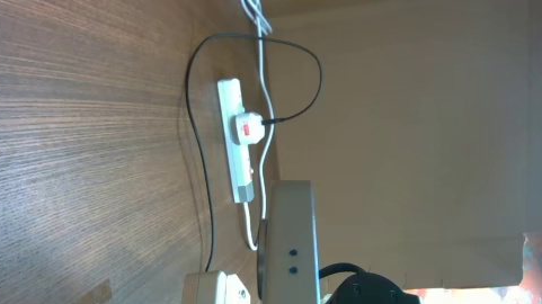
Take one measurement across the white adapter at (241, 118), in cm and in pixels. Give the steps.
True size ~ 19.5 cm
Edge pixels: (236, 78), (253, 195)
Apparent size = sqrt((253 - 236)**2 + (195 - 78)**2) = 118 px
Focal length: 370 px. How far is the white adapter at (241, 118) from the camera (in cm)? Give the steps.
Depth = focal length * true size / apparent size = 370 * 19.5 / 118 = 61.1 cm
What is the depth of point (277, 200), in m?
0.10
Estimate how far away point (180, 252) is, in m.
0.41
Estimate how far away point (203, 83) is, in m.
0.51
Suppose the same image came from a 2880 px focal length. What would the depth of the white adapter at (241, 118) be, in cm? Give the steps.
Depth = focal length * true size / apparent size = 2880 * 19.5 / 118 = 475.9 cm
